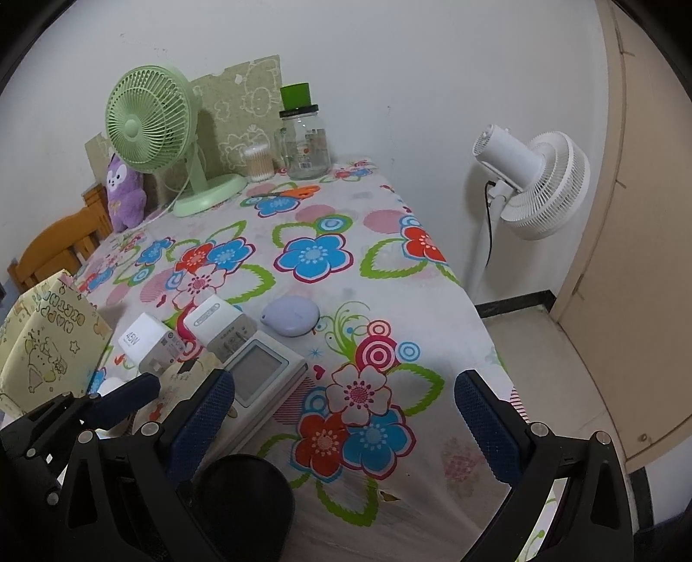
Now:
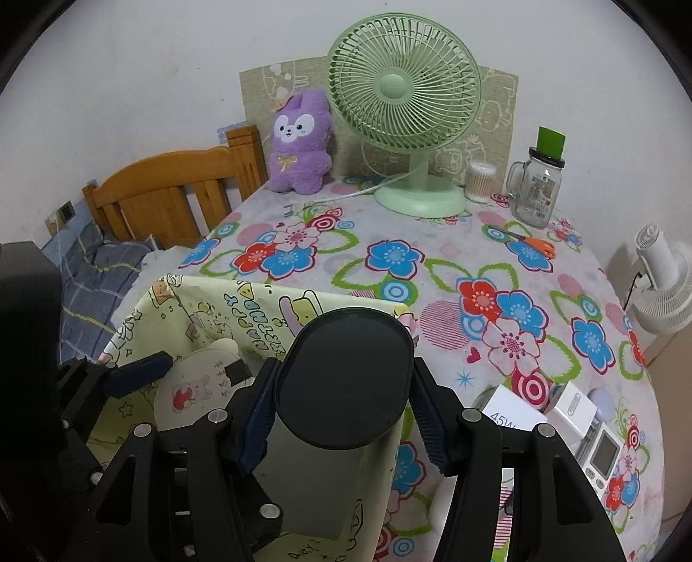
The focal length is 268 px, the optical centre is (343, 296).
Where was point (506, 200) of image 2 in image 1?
[296, 168]
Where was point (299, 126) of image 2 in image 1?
[118, 176]
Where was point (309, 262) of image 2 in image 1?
[109, 275]
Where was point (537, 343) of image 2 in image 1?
[226, 274]
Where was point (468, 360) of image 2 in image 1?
[157, 305]
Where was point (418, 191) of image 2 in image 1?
[198, 193]
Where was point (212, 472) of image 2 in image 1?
on the gripper
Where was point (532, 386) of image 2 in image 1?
hidden
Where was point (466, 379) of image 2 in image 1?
hidden
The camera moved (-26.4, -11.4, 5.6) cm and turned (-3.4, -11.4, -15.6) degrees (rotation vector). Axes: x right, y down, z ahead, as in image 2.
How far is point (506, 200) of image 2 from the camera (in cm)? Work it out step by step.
Match in image 1: (296, 168)
Lens distortion: too large to triangulate
Depth ≈ 46.9 cm
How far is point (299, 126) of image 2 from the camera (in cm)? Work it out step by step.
Match in image 1: (118, 176)
Lens distortion: too large to triangulate
Depth ≈ 42.8 cm
